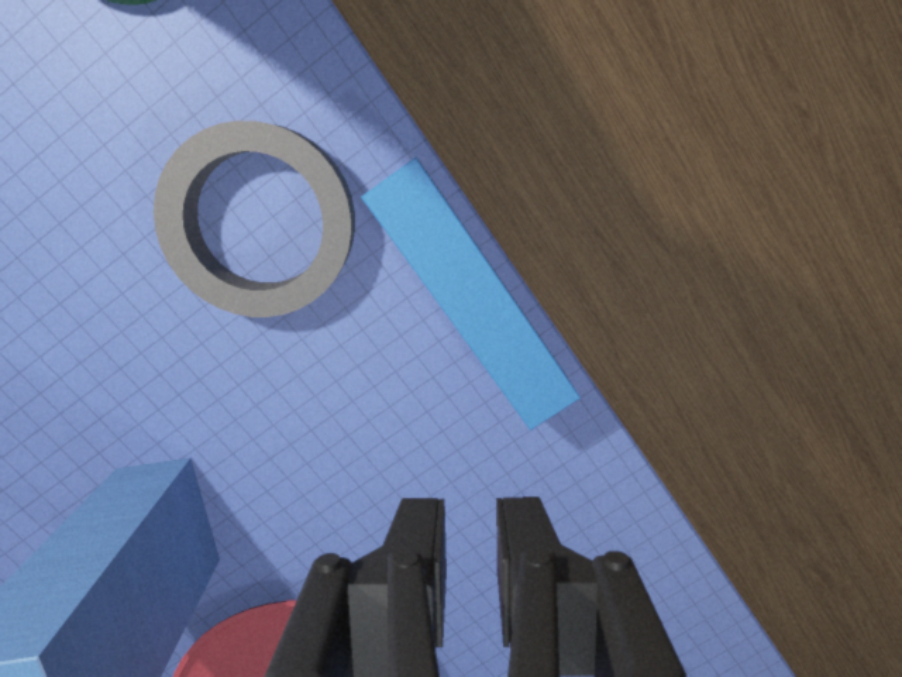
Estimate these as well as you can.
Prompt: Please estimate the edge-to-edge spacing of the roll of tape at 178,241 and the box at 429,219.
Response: 0.010 m.

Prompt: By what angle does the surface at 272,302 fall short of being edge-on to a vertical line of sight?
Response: 90°.

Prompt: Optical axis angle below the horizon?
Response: 73°.

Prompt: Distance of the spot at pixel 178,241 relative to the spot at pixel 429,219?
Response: 0.141 m.

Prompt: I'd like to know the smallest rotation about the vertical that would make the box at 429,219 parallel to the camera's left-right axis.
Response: 55°.

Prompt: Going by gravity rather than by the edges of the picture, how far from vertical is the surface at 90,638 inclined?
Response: 0°.

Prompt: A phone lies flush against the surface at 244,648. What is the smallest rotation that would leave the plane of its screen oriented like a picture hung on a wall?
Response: 89°.

